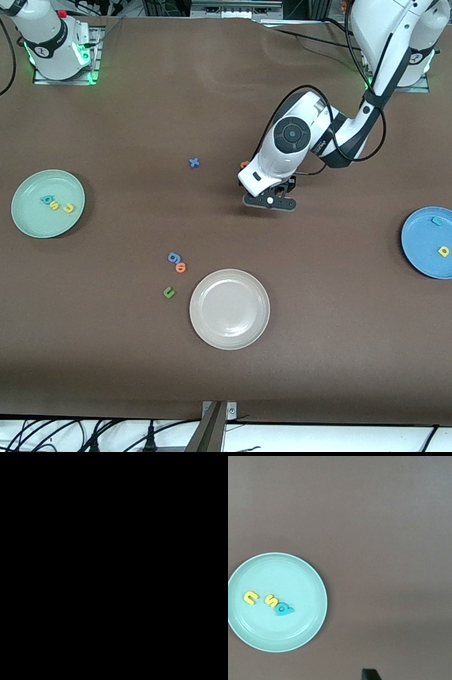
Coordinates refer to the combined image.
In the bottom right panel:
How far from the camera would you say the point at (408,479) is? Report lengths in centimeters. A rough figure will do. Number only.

57

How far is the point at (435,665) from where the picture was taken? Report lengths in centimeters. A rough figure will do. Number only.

63

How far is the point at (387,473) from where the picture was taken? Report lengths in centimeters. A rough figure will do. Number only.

56

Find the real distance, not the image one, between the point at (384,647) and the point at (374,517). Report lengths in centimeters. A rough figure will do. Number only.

27

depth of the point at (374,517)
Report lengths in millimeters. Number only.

569

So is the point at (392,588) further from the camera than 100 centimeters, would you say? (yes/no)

no

